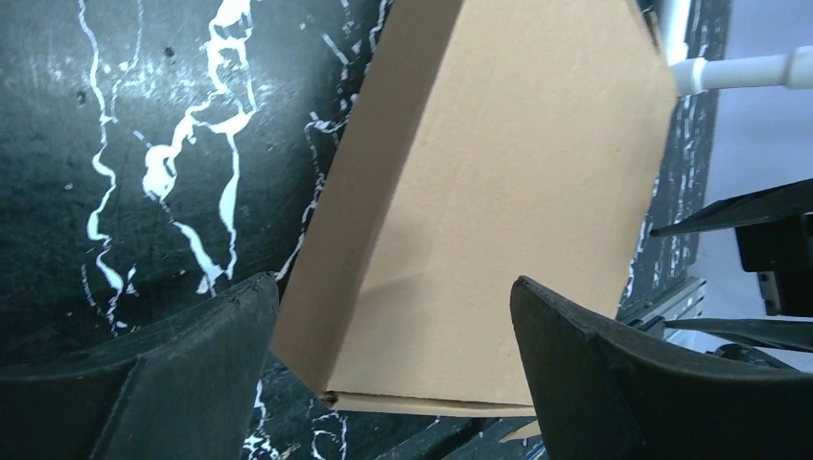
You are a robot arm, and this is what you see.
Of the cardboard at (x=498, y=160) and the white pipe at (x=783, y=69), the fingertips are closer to the cardboard.
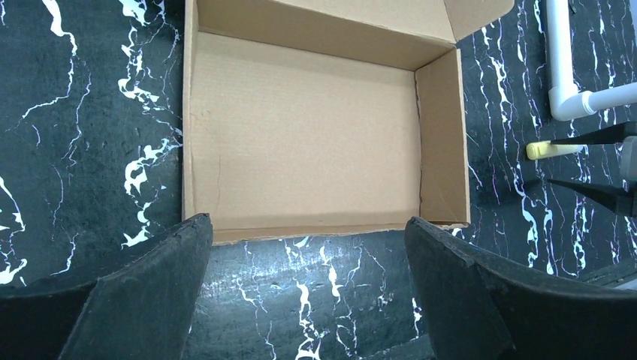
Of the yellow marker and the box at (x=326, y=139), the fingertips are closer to the box.
